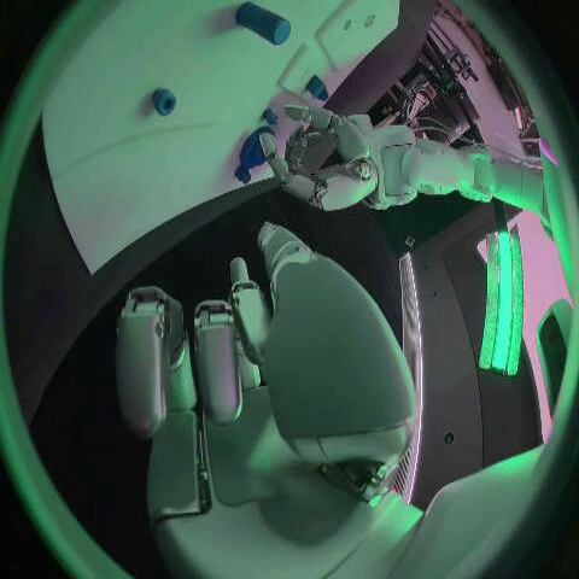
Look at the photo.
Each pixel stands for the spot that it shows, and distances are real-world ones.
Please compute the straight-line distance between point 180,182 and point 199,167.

3 cm

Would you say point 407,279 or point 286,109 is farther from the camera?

Point 407,279

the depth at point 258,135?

19 cm

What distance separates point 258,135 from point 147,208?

16 cm

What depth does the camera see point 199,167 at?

16 cm

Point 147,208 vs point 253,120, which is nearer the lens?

Point 147,208

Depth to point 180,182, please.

15 cm

